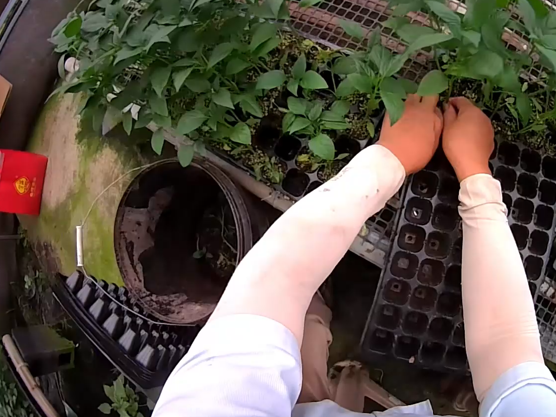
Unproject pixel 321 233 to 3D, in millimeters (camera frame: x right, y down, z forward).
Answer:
(40, 23, 285)

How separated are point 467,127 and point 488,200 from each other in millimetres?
105

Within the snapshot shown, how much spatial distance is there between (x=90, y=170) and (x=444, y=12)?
1356mm

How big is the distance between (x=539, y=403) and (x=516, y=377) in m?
0.040

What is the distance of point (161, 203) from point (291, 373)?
572 mm

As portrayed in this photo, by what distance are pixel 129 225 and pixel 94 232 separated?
2.136 feet

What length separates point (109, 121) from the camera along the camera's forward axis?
33.44 inches

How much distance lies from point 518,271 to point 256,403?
30.9 cm

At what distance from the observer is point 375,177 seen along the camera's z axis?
31.9 centimetres

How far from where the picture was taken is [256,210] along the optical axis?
1.730ft

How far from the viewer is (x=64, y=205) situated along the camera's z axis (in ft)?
4.062

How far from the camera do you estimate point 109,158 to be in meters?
1.099

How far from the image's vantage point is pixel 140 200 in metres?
0.622

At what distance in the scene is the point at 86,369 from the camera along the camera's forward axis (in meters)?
1.212

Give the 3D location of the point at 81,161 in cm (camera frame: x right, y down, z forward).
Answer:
(-94.5, -20.8, 120.8)

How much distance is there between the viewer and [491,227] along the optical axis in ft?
0.939

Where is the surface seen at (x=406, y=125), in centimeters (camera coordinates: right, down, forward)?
(16.3, -10.9, 36.2)

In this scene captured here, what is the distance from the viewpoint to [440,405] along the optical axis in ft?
2.190
